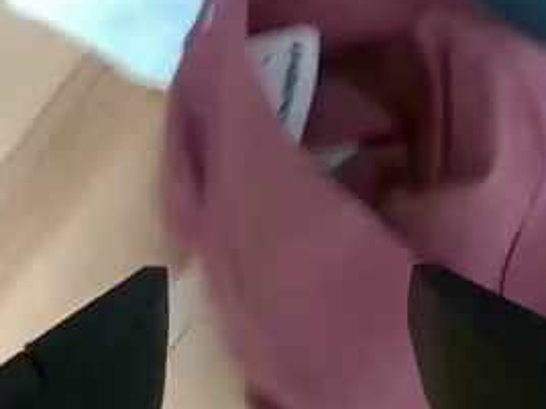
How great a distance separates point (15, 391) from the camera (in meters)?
0.064

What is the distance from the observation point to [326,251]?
166 millimetres

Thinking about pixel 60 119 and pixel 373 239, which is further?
pixel 60 119

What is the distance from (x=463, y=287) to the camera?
0.318 feet

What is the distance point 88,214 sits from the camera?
23.1 centimetres

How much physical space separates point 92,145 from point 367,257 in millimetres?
122

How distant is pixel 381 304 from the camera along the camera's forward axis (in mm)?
166

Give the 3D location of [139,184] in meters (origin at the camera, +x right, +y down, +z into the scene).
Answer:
(-0.048, -0.007, 0.237)

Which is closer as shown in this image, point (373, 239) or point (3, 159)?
point (373, 239)

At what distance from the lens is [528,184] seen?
177 mm

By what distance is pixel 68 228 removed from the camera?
0.229 meters

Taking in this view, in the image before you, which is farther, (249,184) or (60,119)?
(60,119)

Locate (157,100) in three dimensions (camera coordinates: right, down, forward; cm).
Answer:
(-4.4, -3.9, 24.8)

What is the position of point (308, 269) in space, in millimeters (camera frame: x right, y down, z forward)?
(9, 16, 169)

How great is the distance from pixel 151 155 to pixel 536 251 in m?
0.133

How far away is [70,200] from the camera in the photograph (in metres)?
0.232

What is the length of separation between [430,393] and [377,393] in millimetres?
76

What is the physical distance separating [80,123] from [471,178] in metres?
0.141

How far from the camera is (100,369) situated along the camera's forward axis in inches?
2.74

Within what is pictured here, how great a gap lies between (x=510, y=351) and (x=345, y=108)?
144 millimetres
